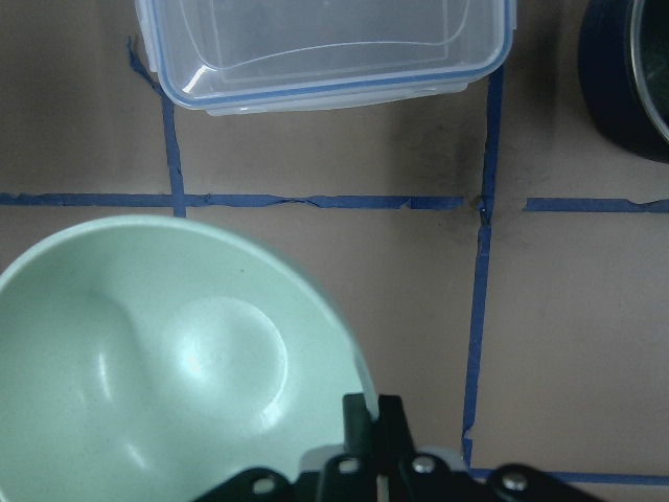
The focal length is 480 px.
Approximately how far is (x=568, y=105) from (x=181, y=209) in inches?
11.63

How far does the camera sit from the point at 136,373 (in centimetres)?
19.6

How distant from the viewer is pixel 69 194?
382 millimetres

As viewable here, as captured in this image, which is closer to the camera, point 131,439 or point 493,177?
point 131,439

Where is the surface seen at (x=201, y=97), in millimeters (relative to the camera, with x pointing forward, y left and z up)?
(278, 80, 86)

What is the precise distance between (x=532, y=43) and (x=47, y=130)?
0.362 meters

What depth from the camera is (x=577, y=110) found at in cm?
33.8

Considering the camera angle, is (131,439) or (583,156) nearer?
(131,439)

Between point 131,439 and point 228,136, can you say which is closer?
point 131,439

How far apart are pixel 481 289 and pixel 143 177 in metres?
0.276

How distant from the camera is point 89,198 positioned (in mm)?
381

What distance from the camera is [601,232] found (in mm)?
359

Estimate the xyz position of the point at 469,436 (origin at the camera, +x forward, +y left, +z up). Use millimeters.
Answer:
(413, -110, -162)

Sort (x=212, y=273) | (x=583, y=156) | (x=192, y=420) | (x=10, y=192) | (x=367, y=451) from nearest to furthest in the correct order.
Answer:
(x=367, y=451) < (x=212, y=273) < (x=192, y=420) < (x=583, y=156) < (x=10, y=192)

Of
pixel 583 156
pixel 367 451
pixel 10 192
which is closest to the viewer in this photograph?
pixel 367 451

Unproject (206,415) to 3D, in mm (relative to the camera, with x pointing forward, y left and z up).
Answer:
(204, 57, -71)

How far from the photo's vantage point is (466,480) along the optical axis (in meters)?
0.109

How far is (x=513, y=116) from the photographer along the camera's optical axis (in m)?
0.342

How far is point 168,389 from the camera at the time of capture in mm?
201

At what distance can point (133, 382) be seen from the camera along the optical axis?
7.69 inches

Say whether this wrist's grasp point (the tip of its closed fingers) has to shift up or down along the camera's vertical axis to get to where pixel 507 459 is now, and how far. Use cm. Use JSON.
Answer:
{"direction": "down", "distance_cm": 12.3}

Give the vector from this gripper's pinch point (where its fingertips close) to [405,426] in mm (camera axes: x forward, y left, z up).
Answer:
(-25, -7, 10)

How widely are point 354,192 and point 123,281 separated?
21.6cm

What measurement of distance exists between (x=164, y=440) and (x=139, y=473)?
1.4 cm

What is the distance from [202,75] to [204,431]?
248mm

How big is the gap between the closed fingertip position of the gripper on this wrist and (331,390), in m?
0.023

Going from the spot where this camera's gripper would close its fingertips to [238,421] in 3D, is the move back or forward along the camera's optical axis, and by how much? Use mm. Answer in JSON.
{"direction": "forward", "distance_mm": 44}
